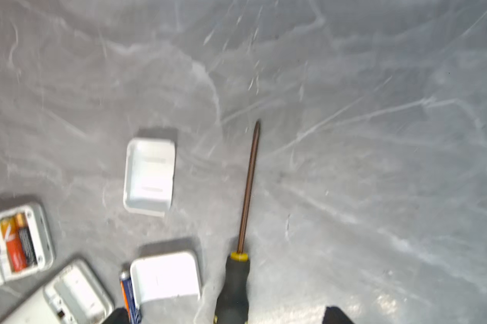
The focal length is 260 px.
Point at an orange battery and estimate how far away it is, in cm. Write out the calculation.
Location: (8, 226)
Edge pixels: (6, 217), (20, 270)
Span in pixels = sqrt((20 - 6)^2 + (270 - 217)^2) = 55 px
True span: about 4.4 cm
Depth = focal length * true span / span in pixels = 260 * 4.4 / 55 = 20.8 cm
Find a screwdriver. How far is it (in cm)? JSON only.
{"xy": [232, 306], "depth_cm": 18.7}
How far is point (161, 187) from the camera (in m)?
0.216
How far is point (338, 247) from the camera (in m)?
0.198
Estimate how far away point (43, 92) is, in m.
0.233
